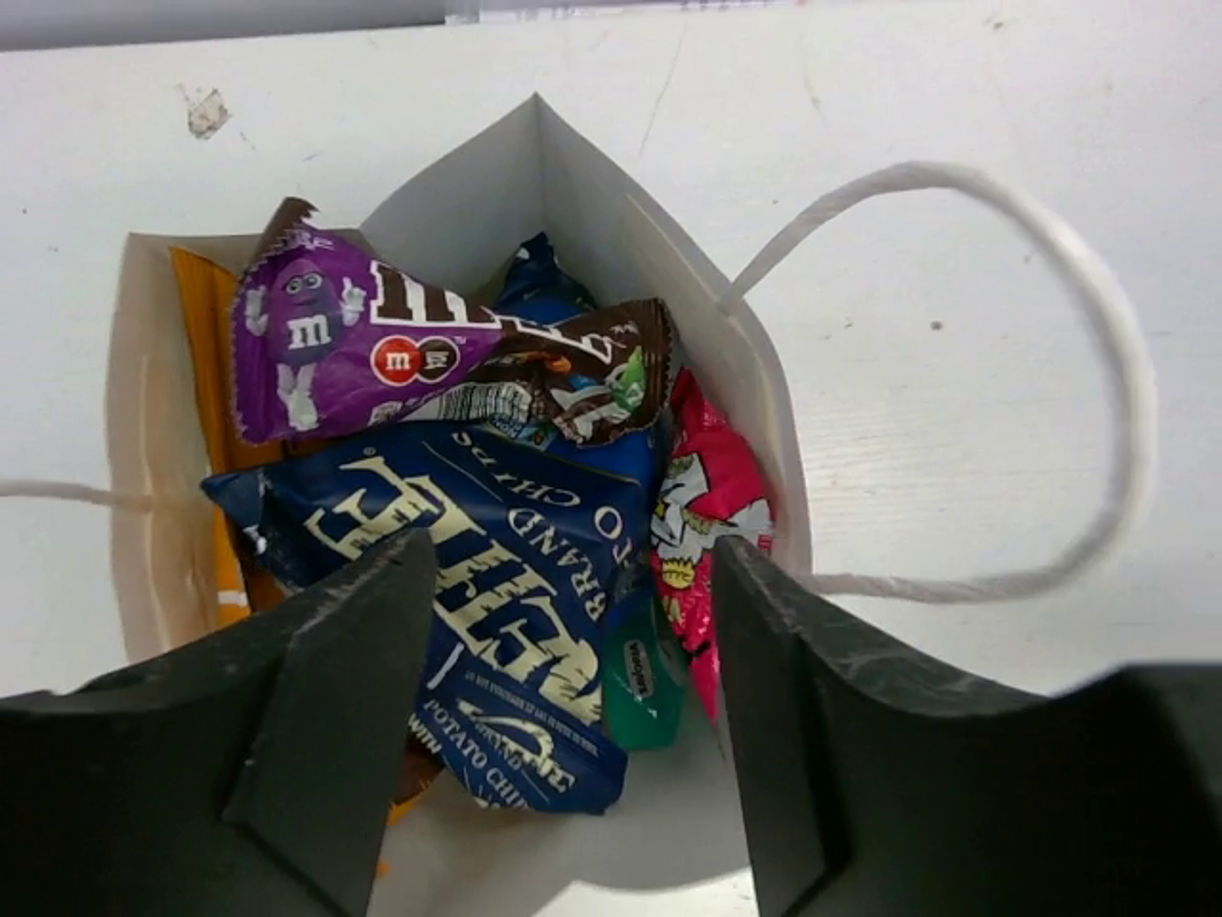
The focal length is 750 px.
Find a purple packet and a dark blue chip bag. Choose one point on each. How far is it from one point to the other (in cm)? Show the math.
Purple packet: at (346, 342), depth ≈ 16.2 cm
Dark blue chip bag: at (541, 535), depth ≈ 19.4 cm
Difference in the image plane ≈ 6.0 cm
Depth difference = 19.4 - 16.2 = 3.2 cm
Distance = √(difference in the image plane² + depth difference²) = √(6.0² + 3.2²) = 6.8 cm
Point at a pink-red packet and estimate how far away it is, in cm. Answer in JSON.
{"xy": [711, 497], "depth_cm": 21.0}
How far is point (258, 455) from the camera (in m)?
0.186
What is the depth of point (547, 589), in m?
0.201
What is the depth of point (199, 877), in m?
0.070
